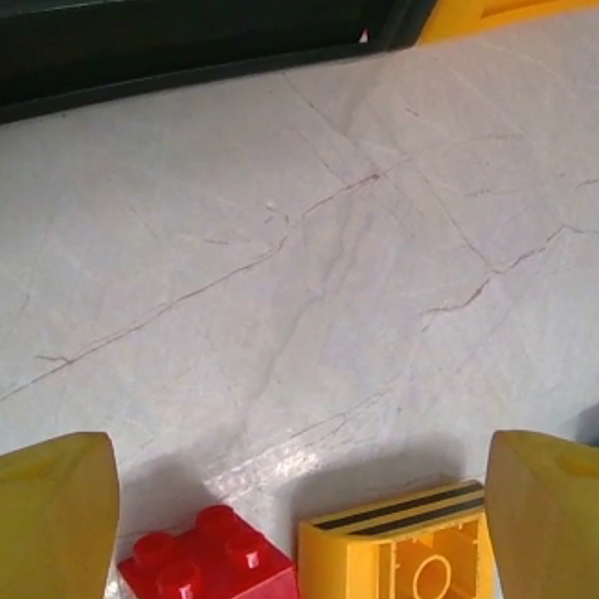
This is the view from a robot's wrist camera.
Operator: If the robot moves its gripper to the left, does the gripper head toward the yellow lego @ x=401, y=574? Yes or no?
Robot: no
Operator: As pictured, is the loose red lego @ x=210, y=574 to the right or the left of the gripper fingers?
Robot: left
